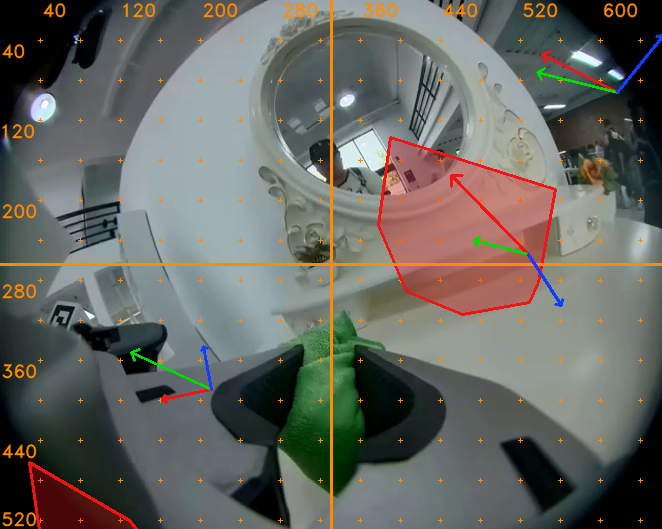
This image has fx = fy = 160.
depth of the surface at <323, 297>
26.3 centimetres
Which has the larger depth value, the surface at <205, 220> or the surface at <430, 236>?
the surface at <205, 220>
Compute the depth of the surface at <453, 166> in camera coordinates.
22.7 centimetres
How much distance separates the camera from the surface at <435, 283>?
28.8 centimetres
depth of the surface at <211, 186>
45.2 centimetres
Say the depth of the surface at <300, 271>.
41.6 centimetres
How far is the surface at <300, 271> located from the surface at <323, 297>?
17.3 centimetres
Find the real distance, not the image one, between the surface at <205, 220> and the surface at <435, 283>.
80.0 centimetres
